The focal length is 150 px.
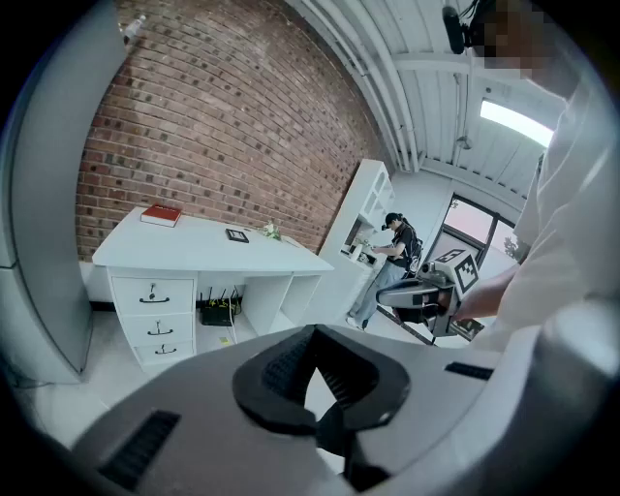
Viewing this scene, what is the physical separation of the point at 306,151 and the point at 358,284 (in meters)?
1.447

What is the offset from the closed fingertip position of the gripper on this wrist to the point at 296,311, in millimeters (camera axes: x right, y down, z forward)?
(-145, 499, 1132)

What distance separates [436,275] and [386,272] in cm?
153.6

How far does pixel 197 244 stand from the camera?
1.712 feet

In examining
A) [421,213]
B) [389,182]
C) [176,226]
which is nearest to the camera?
[176,226]

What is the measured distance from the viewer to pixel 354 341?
8.0 cm

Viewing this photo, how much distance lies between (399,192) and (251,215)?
2.644m

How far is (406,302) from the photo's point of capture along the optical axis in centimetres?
20.6

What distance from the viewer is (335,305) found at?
5.294 ft

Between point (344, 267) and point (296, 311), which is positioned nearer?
point (296, 311)

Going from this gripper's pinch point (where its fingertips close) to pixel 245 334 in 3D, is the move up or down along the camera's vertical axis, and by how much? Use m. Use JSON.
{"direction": "down", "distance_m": 0.622}

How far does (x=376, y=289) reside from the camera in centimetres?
165.2

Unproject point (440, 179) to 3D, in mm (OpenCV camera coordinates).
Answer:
(2326, -1277, 2003)

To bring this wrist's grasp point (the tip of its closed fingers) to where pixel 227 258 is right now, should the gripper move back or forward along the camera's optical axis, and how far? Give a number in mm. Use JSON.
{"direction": "forward", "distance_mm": 436}

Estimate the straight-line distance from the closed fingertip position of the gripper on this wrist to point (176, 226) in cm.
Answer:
83.2

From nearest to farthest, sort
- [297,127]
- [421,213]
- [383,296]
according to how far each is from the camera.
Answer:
[383,296] < [297,127] < [421,213]

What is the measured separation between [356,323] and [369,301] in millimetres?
371

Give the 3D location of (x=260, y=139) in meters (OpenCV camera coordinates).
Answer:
(-0.356, -0.758, 0.827)

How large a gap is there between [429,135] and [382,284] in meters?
2.340

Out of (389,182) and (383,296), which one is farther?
(389,182)

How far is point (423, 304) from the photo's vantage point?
0.199 metres

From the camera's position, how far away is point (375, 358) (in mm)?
59

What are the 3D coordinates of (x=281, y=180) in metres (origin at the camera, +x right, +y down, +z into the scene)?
(-0.249, -0.558, 1.101)

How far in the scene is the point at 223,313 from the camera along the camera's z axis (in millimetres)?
1029

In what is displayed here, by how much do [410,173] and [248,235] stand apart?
9.875 ft

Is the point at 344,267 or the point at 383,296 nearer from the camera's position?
the point at 383,296

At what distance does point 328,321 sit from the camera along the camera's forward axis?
164.6 centimetres
